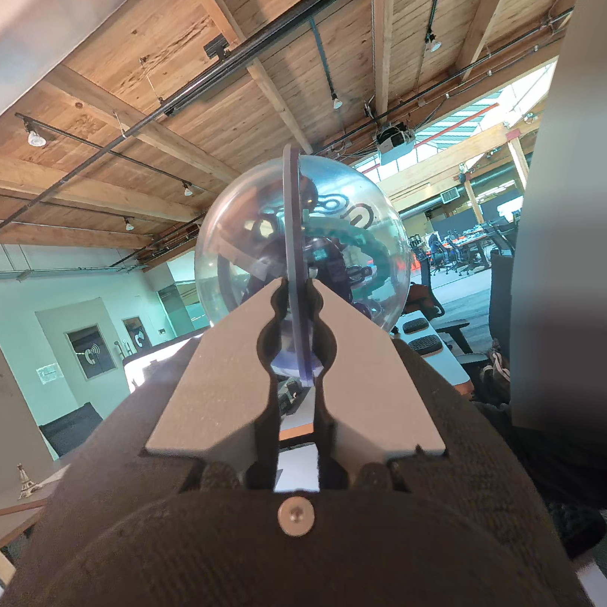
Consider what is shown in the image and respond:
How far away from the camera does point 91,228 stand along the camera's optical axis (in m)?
4.96

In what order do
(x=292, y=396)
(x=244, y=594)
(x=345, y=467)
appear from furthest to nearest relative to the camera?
(x=292, y=396) > (x=345, y=467) > (x=244, y=594)

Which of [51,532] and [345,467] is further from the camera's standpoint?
[345,467]

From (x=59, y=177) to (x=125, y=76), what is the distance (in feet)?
4.89

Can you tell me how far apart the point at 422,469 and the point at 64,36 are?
1719mm

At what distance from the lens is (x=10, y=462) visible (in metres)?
4.04

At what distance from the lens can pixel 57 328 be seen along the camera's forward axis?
4.53m

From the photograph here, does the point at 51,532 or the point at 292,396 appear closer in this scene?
the point at 51,532

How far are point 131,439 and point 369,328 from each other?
73 mm

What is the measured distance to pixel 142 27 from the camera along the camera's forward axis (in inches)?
89.59

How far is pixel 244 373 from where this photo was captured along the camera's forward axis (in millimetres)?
82

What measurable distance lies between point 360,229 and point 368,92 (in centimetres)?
525.9

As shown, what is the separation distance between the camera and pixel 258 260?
0.16 m

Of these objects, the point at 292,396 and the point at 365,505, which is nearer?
the point at 365,505

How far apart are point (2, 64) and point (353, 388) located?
1.80 metres

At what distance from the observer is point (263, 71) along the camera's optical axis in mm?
2909

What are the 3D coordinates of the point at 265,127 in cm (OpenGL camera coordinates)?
(-52.8, 239.0, -418.0)

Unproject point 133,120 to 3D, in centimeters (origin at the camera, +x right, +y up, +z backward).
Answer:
(-161.8, 172.4, -288.3)

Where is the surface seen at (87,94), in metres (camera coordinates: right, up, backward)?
(-1.724, 1.663, -2.425)

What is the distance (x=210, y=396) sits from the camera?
0.07m

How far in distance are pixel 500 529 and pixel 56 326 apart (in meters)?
5.88

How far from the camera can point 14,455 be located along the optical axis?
4.02 metres

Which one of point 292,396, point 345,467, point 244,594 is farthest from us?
point 292,396
